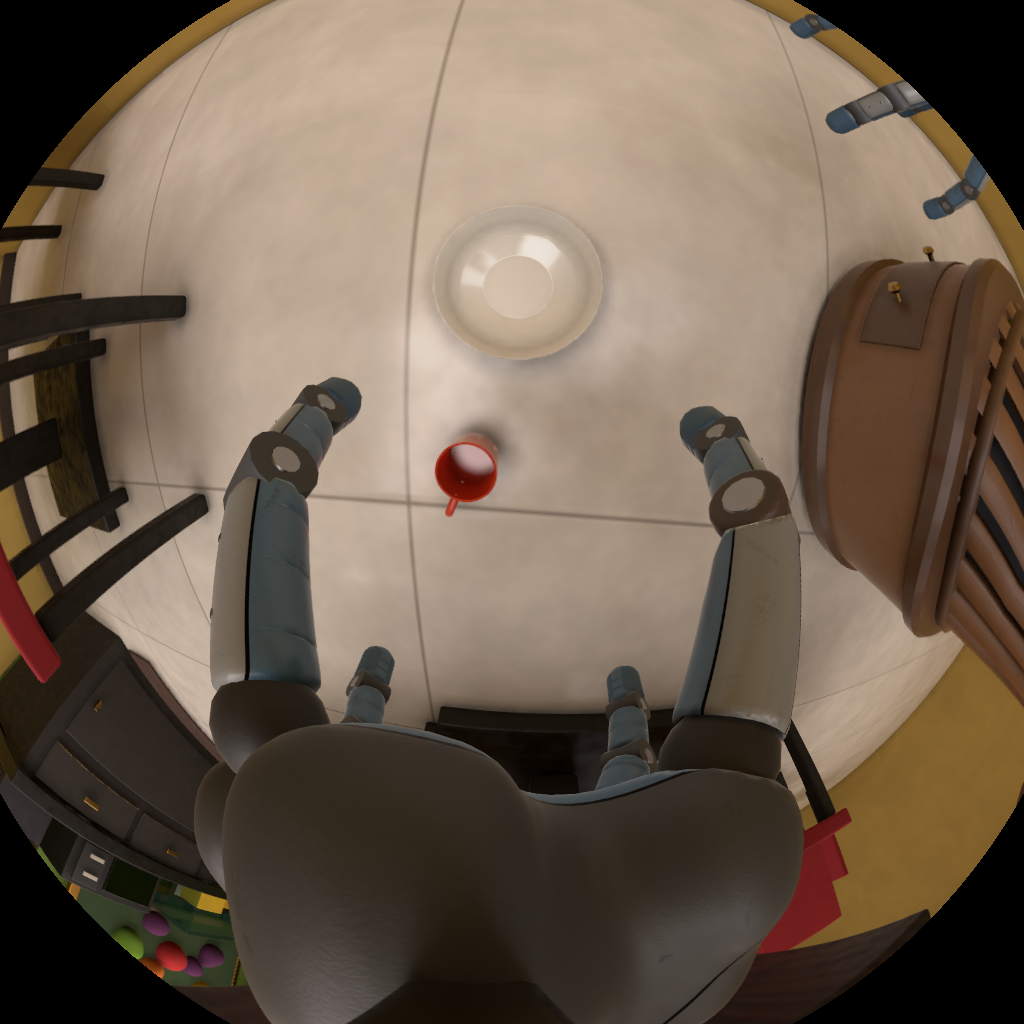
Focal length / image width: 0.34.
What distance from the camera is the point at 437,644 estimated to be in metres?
0.59

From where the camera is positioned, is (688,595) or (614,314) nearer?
(614,314)

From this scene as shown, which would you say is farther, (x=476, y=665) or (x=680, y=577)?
(x=476, y=665)

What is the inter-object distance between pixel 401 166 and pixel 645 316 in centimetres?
37.3

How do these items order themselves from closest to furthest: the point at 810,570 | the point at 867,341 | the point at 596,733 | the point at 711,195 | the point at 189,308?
1. the point at 867,341
2. the point at 711,195
3. the point at 189,308
4. the point at 810,570
5. the point at 596,733

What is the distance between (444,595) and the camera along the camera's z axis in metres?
0.54

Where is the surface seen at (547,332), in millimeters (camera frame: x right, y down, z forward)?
(40, -203, 362)

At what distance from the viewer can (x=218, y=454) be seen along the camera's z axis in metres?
0.44

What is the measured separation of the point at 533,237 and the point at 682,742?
0.44m

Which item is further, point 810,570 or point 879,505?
point 810,570

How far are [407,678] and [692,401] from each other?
0.70 m

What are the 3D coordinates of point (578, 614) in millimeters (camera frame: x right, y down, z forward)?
(108, 166, 548)

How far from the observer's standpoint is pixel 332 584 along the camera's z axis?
0.54 metres

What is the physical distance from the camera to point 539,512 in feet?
1.55

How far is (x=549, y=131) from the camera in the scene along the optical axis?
0.829 feet

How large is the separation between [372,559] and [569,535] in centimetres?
30.1

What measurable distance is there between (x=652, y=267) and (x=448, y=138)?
0.32 metres

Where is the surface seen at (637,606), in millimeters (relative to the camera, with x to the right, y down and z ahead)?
(206, 155, 540)

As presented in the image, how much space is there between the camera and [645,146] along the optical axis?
252mm

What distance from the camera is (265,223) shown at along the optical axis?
0.962 feet

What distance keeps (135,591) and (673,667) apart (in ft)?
4.93

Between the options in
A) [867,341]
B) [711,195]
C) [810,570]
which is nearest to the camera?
[867,341]

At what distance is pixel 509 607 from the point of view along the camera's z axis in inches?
21.44
